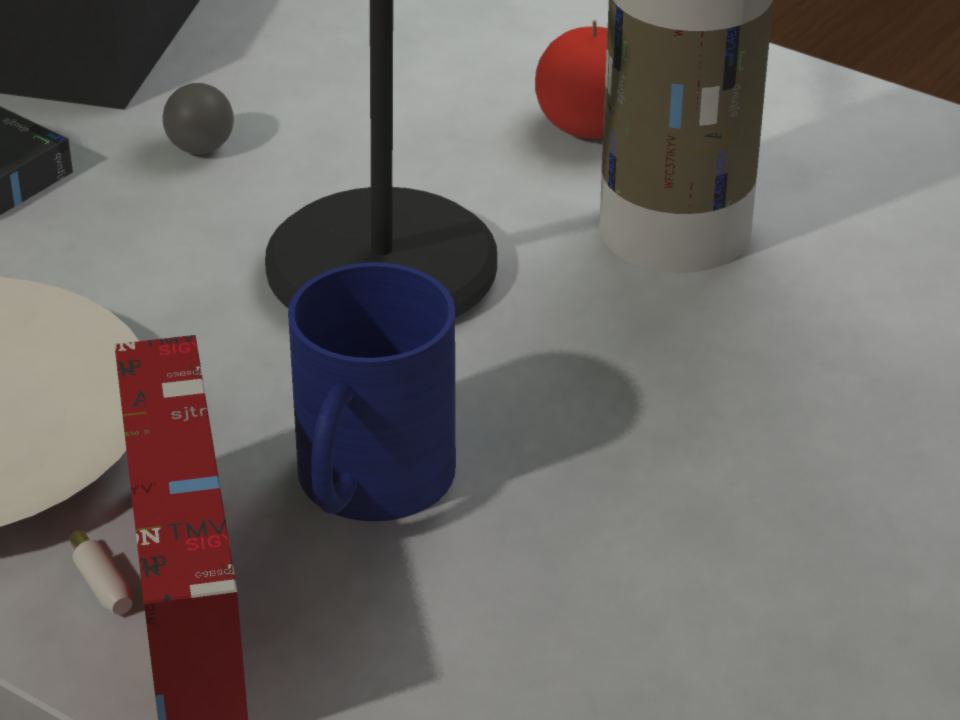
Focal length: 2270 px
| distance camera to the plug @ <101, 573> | 1.06 meters. |
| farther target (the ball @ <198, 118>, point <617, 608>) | The ball @ <198, 118>. |
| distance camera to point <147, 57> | 1.44 meters. |
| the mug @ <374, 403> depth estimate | 1.06 meters. |
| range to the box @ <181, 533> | 0.97 meters. |
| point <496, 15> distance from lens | 1.51 meters. |
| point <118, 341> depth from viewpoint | 1.19 meters. |
